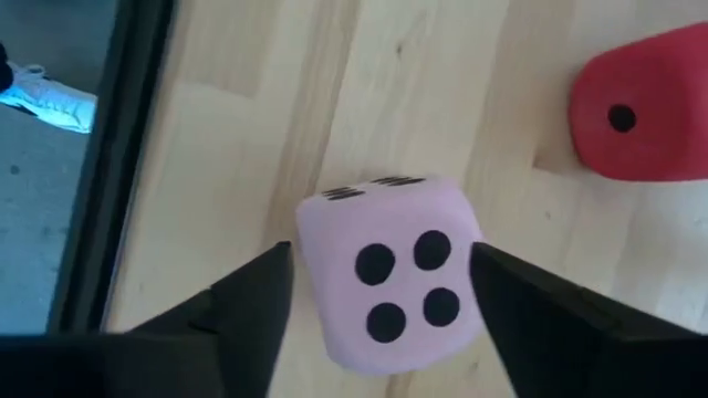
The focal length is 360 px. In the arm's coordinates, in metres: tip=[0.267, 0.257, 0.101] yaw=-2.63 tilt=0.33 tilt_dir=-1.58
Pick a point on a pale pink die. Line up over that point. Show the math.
Pale pink die: at (387, 216)
Going straight down, the gripper lands at: (361, 234)
Gap right in the image ~ 0.011 m
Gap up in the image ~ 0.008 m
Image right, in the arm's axes = (cos(yaw), sin(yaw)) = (cos(-2.63), sin(-2.63)) = (-0.872, -0.490)
Image up, in the arm's axes = (-sin(yaw), cos(yaw)) = (0.490, -0.872)
Move = gap right * image right + gap up * image up = 0.011 * (-0.872, -0.490) + 0.008 * (0.490, -0.872) = (-0.006, -0.012) m
Goal = tip + move = (0.267, 0.257) + (-0.006, -0.012) = (0.261, 0.245) m
Distance to move = sqrt((-0.006)**2 + (-0.012)**2) = 0.013 m
Lined up already (within 0.02 m)? 0.013 < 0.02, so yes
